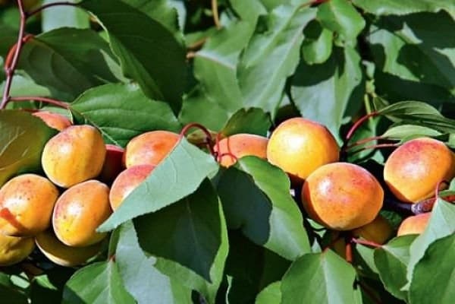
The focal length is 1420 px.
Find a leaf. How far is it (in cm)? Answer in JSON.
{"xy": [164, 183], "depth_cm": 76.0}
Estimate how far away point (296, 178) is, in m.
0.835
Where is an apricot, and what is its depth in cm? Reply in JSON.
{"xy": [342, 196], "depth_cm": 79.3}
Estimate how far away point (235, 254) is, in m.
0.821
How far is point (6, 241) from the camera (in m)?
0.824
